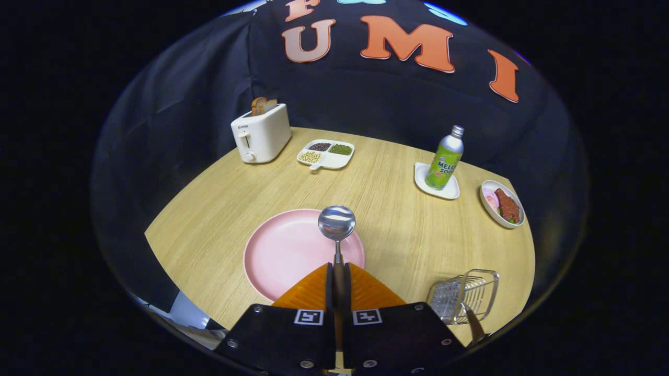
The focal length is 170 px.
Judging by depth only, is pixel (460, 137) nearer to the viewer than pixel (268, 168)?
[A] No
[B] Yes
B
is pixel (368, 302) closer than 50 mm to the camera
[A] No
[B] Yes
A
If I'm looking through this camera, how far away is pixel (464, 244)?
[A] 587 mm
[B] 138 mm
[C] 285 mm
C
